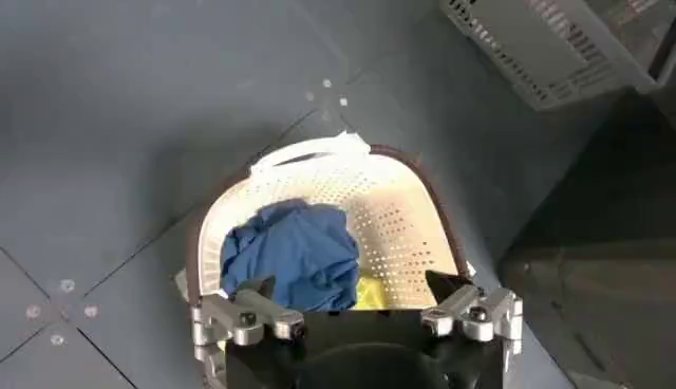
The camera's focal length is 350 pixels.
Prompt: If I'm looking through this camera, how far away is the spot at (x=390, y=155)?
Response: 429 mm, roughly.

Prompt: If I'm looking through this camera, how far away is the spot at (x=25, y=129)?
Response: 513 mm, roughly.

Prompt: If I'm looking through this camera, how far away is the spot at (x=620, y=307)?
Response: 483 mm, roughly.

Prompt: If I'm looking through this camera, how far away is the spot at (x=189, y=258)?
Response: 329 mm, roughly.

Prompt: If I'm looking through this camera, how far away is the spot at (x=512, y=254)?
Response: 684 mm, roughly.

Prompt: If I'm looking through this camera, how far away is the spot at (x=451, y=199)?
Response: 709 mm, roughly.

